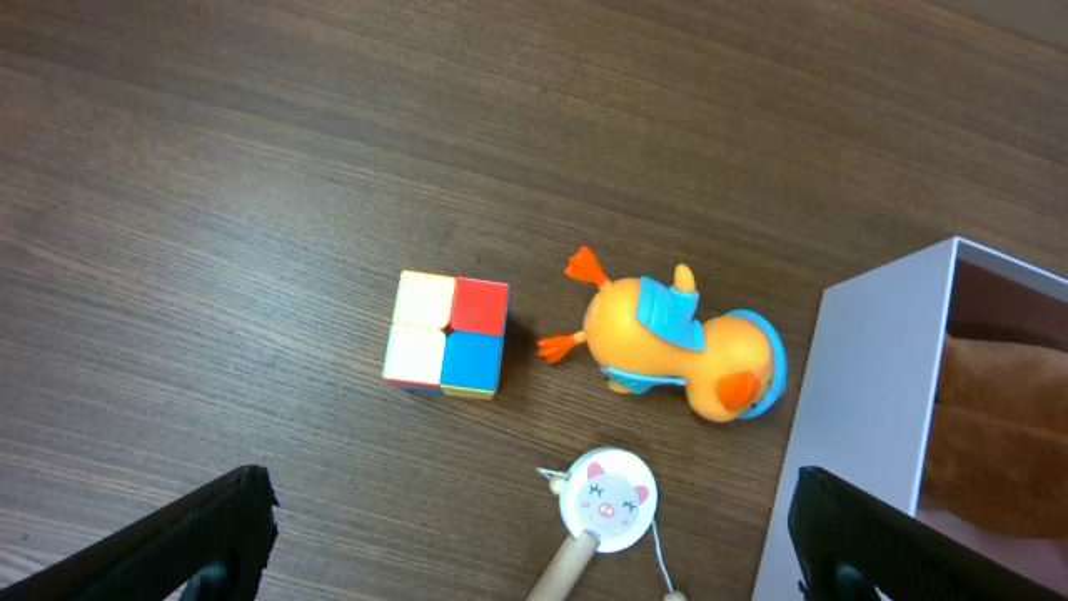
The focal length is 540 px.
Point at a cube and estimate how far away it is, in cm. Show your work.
Pixel: (473, 349)
Opposite edges: (466, 396), (475, 333)
Size in the image = sqrt((475 - 466)^2 + (396 - 333)^2) = 64 px
Actual size ≈ 2.8 cm
Distance from the camera = focal length * actual size / size in the image = 540 * 2.8 / 64 = 23.6 cm
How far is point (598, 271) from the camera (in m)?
0.26
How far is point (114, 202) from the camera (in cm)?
28.5
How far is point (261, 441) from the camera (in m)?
0.27
